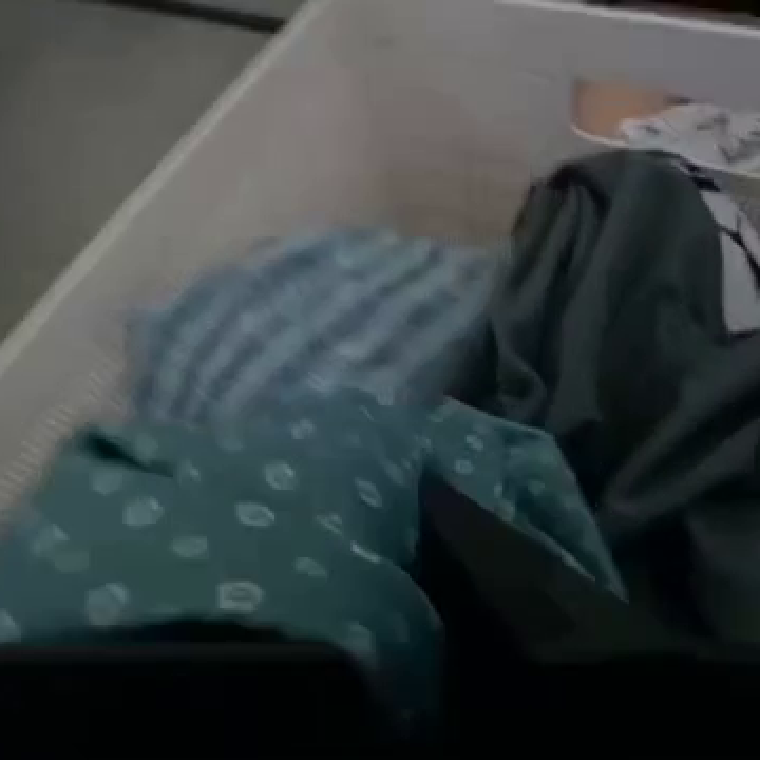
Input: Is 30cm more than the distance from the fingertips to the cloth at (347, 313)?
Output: yep
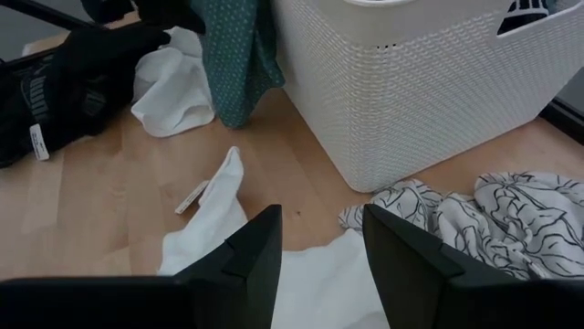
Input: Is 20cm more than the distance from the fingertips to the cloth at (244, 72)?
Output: nope
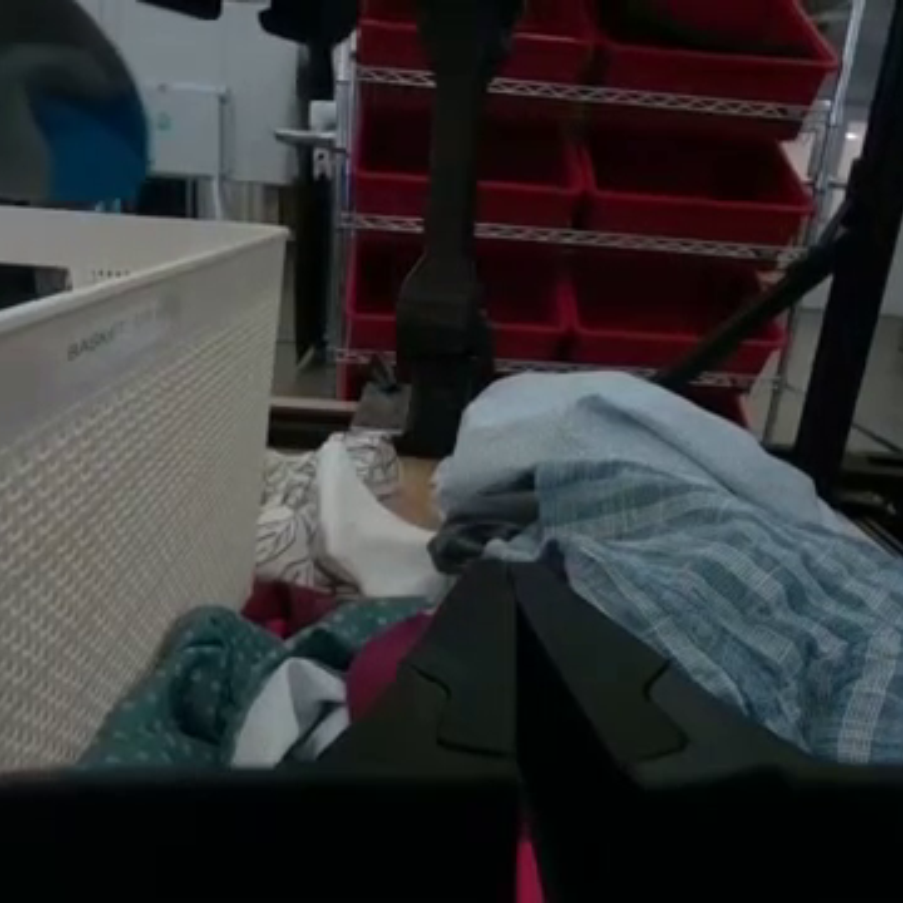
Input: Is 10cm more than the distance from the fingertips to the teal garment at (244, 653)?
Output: nope
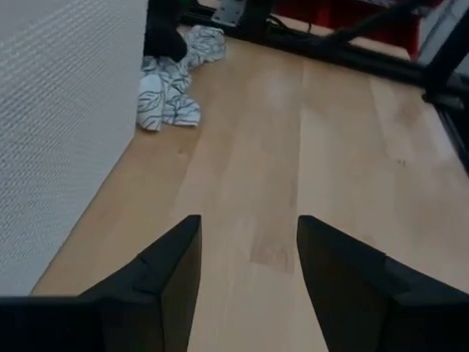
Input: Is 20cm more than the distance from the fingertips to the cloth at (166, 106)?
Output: nope
